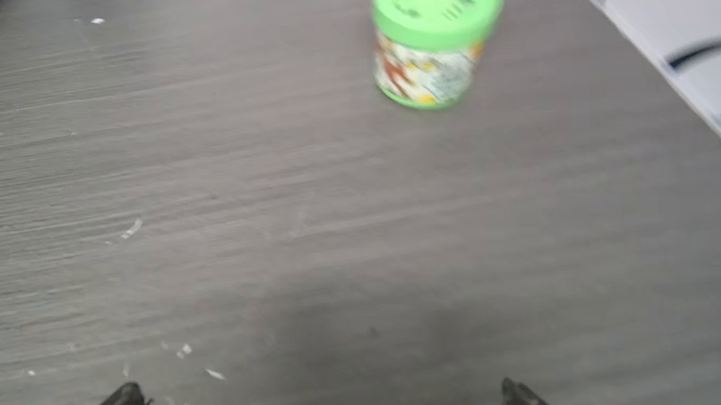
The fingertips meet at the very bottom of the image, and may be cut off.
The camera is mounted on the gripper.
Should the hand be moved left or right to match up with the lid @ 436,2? Right
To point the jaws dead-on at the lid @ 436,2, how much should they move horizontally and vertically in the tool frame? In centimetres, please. 5.5 centimetres to the right and 8.7 centimetres up
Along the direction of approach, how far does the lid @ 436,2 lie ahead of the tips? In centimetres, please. 16.1 centimetres
